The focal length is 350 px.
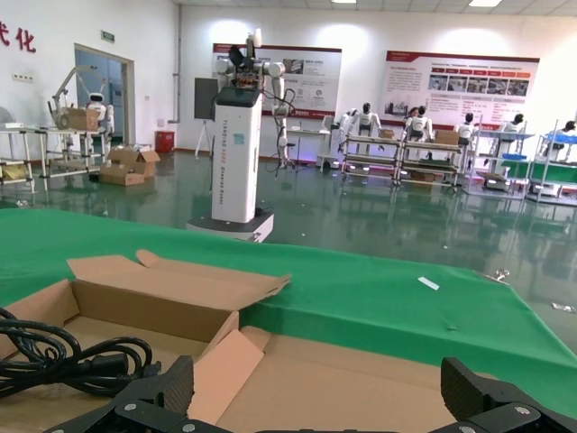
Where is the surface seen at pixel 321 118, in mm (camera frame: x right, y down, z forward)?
(565, -1827, 6451)

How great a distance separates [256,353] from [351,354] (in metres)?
0.13

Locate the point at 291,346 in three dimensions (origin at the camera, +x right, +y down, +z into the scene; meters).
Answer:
(0.002, 0.168, 0.462)

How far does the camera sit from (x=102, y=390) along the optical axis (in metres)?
0.35

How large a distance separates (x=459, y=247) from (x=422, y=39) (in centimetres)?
425.4

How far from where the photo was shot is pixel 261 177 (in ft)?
18.32

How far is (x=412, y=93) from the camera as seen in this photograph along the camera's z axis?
6.12m

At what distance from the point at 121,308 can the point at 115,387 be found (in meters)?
0.15

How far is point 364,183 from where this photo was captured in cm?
573.5

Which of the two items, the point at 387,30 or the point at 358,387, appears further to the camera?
the point at 387,30

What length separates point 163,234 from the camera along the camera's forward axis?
2.734 feet

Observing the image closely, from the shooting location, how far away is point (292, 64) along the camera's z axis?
629.7 centimetres

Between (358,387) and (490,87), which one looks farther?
(490,87)

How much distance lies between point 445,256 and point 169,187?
11.422ft

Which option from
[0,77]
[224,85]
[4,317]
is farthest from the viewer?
[0,77]

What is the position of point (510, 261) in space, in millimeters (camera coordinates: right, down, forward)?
(1939, 374, 3082)

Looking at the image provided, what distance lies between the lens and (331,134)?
6.34 m

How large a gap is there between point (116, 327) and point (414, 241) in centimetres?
326.2

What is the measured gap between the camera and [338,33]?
6.10m

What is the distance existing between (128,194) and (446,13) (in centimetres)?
571.8

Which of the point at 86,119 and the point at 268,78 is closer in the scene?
the point at 268,78

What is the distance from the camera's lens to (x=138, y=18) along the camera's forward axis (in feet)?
19.61

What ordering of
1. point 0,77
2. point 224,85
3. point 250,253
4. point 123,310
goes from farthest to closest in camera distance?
point 0,77
point 224,85
point 250,253
point 123,310
